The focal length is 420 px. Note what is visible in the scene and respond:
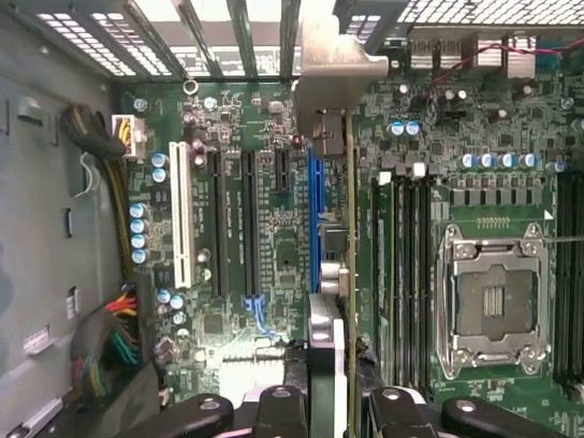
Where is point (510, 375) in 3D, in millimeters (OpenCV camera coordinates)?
(147, 105, 275)

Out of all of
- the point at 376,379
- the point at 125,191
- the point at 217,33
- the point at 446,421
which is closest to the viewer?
the point at 446,421

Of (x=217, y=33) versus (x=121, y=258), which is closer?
(x=217, y=33)

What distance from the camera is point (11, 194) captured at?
0.536ft

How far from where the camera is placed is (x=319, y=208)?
0.26m

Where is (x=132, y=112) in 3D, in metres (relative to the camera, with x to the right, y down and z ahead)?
(-0.096, -0.065, 0.260)

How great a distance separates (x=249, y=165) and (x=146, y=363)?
128 mm

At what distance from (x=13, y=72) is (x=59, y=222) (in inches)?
2.61

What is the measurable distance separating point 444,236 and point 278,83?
0.469ft

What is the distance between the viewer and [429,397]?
26.7cm

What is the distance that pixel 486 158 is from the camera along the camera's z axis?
259mm

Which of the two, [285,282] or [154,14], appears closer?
[154,14]

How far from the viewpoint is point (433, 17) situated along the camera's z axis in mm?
220

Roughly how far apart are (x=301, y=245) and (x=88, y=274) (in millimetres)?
121

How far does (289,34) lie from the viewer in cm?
19.8

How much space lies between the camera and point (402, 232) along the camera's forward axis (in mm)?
267

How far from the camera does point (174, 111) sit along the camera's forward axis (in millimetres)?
261

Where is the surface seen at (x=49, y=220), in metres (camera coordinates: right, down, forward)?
(-0.107, 0.001, 0.190)

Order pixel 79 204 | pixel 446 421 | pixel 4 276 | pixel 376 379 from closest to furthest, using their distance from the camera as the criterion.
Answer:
pixel 446 421, pixel 376 379, pixel 4 276, pixel 79 204

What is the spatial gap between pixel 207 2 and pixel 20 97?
3.27 inches

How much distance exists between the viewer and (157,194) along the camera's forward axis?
26.0cm

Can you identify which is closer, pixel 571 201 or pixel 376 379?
pixel 376 379

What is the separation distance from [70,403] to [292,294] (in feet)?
0.43
